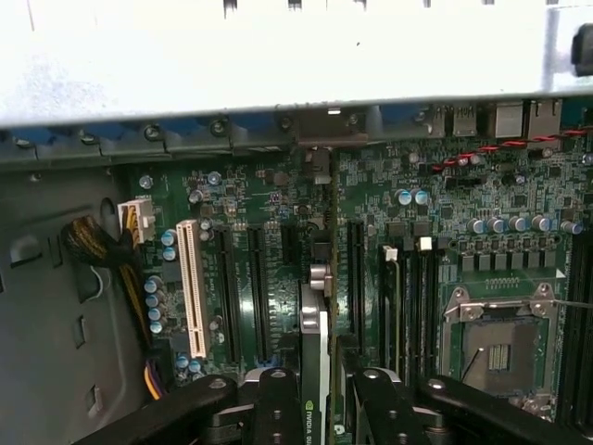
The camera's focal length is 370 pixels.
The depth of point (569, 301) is 220mm.
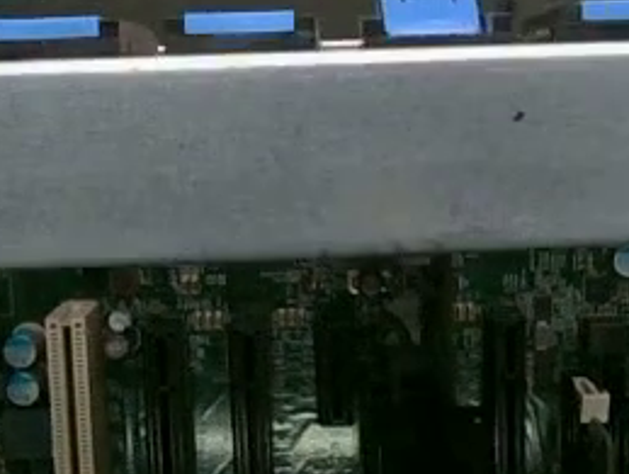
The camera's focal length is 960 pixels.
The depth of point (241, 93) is 76mm.
